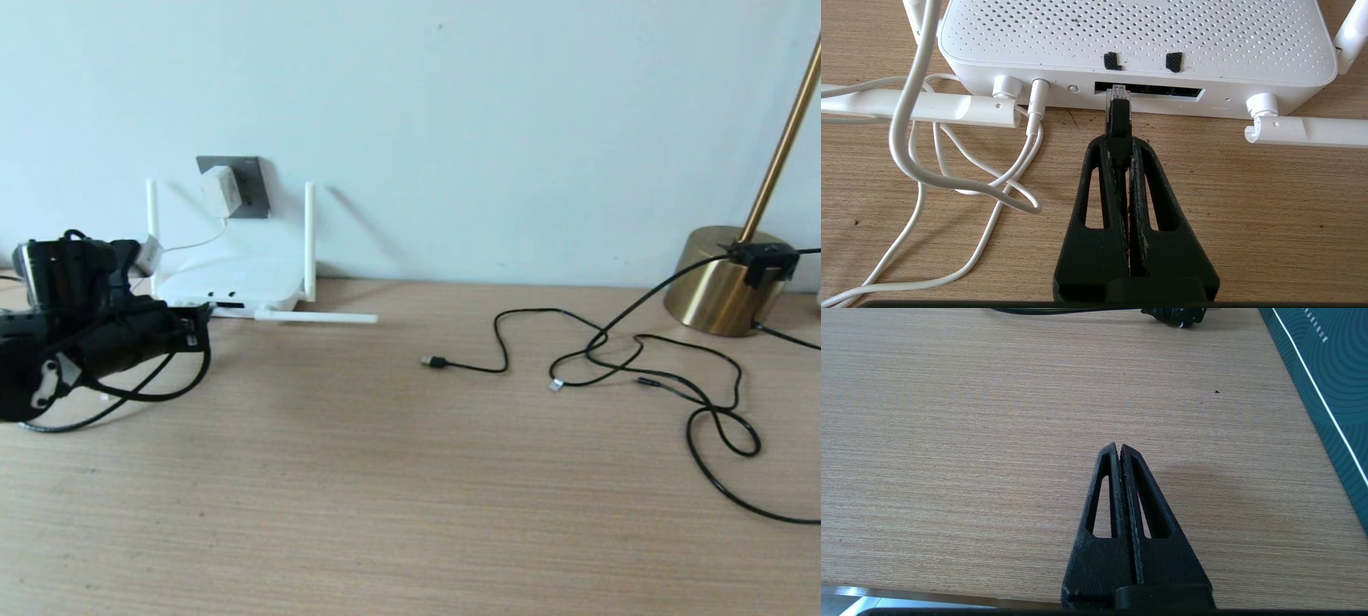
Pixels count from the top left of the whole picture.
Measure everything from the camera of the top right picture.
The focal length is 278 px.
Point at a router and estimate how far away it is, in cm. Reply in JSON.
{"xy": [1136, 43], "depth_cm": 14.3}
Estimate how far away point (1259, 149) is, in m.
0.16
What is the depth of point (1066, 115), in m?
0.17
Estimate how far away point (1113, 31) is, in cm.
14.4
